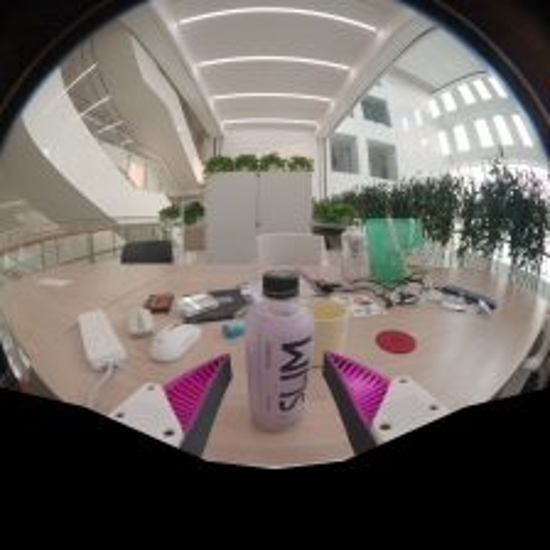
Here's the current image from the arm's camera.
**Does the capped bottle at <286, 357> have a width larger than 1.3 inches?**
Yes.

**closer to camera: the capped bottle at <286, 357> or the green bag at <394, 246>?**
capped bottle

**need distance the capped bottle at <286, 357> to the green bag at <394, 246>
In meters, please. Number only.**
0.773

